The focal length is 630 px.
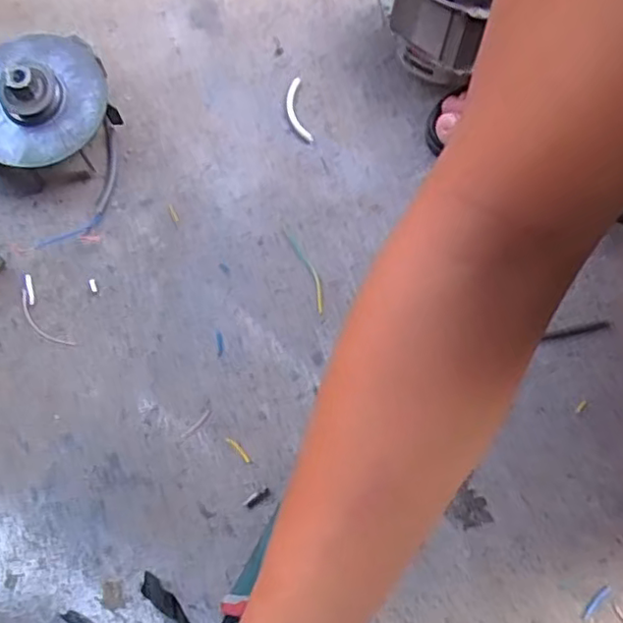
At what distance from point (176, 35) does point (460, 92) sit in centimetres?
31.6

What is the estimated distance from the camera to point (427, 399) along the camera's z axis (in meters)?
0.274

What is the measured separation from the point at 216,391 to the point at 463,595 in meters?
0.272

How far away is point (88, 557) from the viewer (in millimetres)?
502

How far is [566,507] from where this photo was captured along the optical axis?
53.3 cm

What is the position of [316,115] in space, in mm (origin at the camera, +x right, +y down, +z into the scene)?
(4, -204, 683)

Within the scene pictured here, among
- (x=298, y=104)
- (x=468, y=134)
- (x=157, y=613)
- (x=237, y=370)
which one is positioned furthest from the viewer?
(x=298, y=104)

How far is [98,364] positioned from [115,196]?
176mm

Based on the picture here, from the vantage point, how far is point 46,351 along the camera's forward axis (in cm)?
56.7

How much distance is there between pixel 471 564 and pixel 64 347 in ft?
1.338

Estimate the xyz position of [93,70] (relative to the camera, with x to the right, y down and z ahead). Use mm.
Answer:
(-217, -238, 635)

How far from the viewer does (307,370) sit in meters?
0.574

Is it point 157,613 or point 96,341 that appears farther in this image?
point 96,341

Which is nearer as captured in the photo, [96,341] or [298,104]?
[96,341]

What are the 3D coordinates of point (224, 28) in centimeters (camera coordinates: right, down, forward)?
(-9.8, -31.3, 72.2)

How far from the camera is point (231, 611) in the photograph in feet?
1.558

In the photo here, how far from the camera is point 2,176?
62.9cm

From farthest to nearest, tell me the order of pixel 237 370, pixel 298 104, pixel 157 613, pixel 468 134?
pixel 298 104 → pixel 237 370 → pixel 157 613 → pixel 468 134

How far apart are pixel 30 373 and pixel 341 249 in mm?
315

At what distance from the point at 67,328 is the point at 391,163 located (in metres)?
0.361

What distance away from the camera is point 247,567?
497mm

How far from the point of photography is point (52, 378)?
558 millimetres

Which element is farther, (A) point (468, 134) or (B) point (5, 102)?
(B) point (5, 102)
